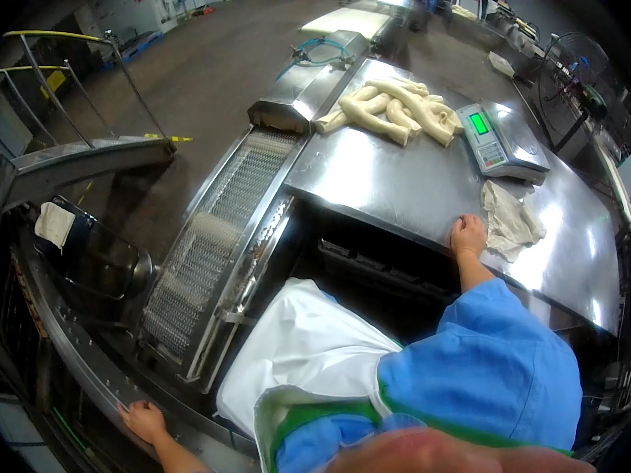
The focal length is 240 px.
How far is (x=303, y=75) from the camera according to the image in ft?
2.086

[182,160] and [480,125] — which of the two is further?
[182,160]

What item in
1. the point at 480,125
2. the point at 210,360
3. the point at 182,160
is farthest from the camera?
the point at 182,160

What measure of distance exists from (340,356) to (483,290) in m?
0.301

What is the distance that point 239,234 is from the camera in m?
0.550

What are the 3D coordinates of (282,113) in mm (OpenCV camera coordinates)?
(-94, -351, 623)

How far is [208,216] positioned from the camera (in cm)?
58.0

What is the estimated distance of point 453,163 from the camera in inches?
24.63

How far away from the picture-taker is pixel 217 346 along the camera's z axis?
54.7 cm

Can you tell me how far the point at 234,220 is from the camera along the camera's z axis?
568 mm

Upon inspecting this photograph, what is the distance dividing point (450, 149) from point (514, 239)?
1.122ft

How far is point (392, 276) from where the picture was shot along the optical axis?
0.716 m

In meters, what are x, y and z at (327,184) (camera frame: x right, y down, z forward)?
(0.030, -0.130, 0.602)

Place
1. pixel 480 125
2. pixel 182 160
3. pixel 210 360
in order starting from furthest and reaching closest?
pixel 182 160
pixel 480 125
pixel 210 360

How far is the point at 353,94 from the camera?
66.5cm

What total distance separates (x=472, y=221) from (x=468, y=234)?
0.173ft

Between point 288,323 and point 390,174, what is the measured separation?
469 millimetres

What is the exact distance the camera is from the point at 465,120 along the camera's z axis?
25.74 inches

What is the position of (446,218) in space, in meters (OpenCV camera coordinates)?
(0.332, -0.046, 0.551)

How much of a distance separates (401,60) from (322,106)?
6.647 ft

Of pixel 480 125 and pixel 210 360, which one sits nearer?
pixel 210 360

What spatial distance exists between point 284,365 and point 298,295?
19.0 centimetres
